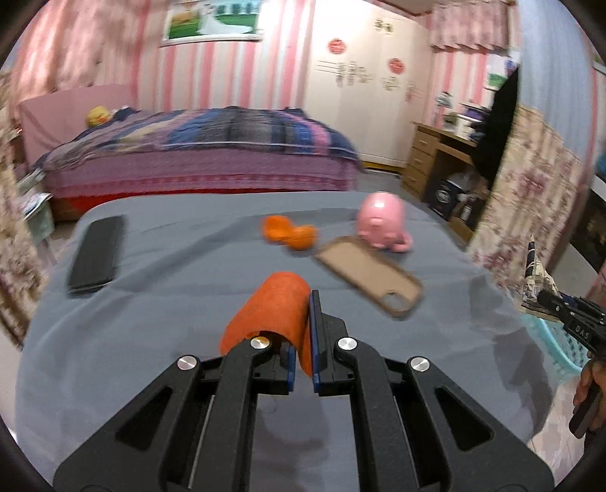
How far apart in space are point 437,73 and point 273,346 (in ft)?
11.06

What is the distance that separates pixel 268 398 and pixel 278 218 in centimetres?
24.7

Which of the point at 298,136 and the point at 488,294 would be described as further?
the point at 298,136

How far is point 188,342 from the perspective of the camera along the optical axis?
0.19m

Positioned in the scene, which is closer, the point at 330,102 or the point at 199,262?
the point at 199,262

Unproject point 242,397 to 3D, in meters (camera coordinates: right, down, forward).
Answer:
(-0.016, 0.042, 0.051)

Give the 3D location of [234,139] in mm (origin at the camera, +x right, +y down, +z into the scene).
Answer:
(-333, -492, 1034)

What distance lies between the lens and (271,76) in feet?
7.95

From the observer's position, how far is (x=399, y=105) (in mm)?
2317

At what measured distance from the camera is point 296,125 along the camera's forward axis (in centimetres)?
117.5

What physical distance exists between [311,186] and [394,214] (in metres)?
0.94

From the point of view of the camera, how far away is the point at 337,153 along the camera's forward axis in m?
1.15

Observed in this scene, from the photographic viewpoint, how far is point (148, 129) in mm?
1060

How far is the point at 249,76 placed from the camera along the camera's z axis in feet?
7.73

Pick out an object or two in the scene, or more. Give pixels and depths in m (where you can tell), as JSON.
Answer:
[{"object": "black flat case", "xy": [97, 256]}, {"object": "grey table", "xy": [152, 341], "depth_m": 0.175}, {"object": "tan phone case", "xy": [369, 274], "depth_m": 0.298}, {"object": "bed", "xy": [197, 159], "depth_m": 1.029}, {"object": "curled orange peel", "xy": [275, 309], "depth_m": 0.096}]

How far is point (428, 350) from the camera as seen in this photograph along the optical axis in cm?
20.5

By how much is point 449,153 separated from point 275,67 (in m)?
2.28
